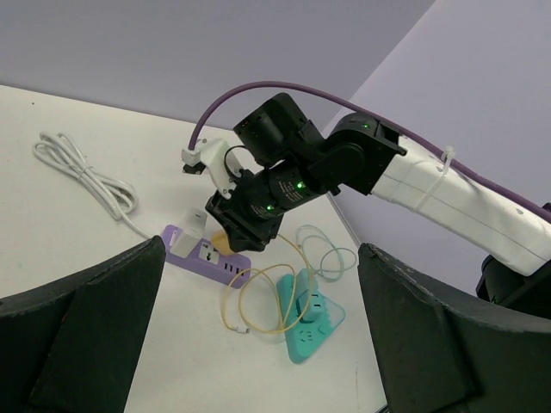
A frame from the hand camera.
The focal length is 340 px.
Input: I'm aiming for the purple power strip near x=205, y=261: left or right from here?
Output: left
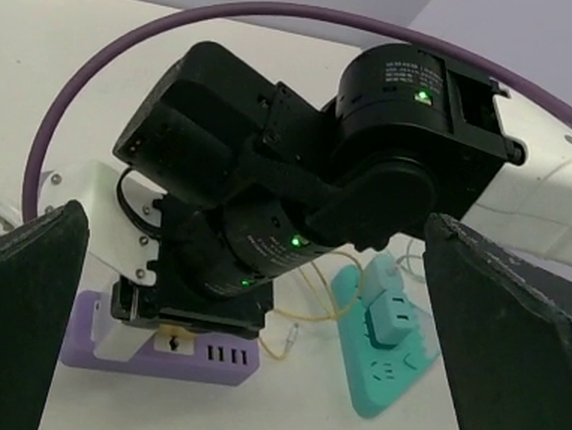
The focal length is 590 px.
Input: I'm aiming for the purple power strip near x=222, y=360: left or right from here?
Output: left
